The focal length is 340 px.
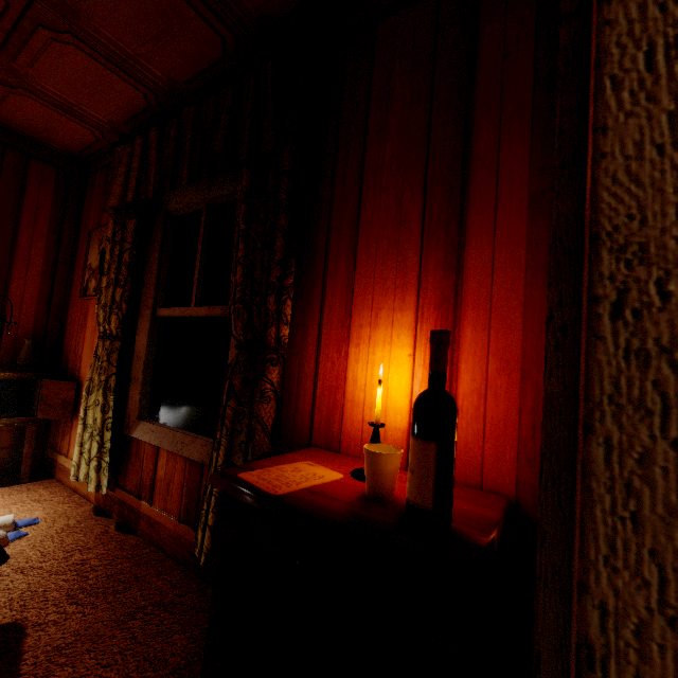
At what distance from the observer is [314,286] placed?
1601mm

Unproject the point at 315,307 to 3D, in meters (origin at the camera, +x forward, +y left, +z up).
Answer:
(1.58, 0.11, 0.15)

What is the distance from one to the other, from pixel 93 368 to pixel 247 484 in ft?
6.84

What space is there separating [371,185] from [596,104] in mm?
1085

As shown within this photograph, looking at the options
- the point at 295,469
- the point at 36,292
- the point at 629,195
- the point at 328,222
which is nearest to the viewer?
the point at 629,195

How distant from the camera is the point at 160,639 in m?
1.40

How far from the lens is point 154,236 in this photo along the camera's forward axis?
2396 millimetres

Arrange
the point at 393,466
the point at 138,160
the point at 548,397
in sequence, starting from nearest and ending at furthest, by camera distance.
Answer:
the point at 548,397, the point at 393,466, the point at 138,160

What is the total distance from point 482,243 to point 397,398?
65 centimetres

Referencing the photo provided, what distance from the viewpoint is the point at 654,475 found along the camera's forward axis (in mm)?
407

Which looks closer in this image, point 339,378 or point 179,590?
point 339,378

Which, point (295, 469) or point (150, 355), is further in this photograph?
point (150, 355)

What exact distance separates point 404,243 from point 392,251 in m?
0.06

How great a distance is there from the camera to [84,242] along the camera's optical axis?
3.16 metres

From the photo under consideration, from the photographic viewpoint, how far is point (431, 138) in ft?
4.45

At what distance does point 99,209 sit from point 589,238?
12.3 feet

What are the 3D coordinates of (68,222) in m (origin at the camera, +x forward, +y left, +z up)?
(3.26, 2.60, 1.12)

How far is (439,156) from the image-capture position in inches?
52.4

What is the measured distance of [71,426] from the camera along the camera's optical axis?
287 cm

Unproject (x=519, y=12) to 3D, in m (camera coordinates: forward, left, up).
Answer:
(1.22, -0.65, 1.18)

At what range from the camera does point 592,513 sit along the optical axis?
0.43m

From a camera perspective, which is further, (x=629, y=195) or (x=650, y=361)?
(x=629, y=195)

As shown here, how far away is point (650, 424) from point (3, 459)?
13.9 feet
